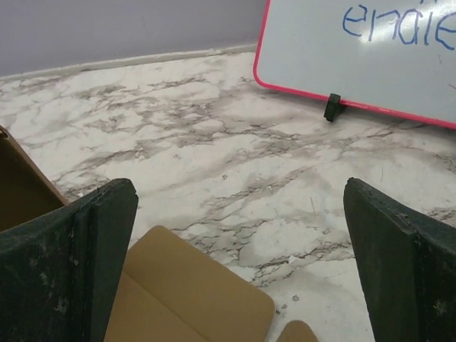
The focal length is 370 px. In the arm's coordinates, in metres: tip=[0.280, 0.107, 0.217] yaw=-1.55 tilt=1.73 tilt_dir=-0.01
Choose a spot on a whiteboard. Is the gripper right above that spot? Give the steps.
Whiteboard: pixel (441, 19)
Where the gripper would land: below the image
Gap right in the image ≈ 0.198 m
Gap up in the image ≈ 0.284 m
Image right, in the arm's axes = (cos(yaw), sin(yaw)) = (cos(-1.55), sin(-1.55)) = (0.021, -1.000)
Image up, in the arm's axes = (-sin(yaw), cos(yaw)) = (1.000, 0.021)
Move = gap right · image right + gap up · image up = 0.198 · (0.021, -1.000) + 0.284 · (1.000, 0.021) = (0.288, -0.192) m
New position = tip + move = (0.280, 0.107) + (0.288, -0.192) = (0.568, -0.085) m
Length of the move = √(0.288² + (-0.192)²) = 0.346 m
Lined up (within 0.02 m)? 0.346 ≥ 0.02, so no
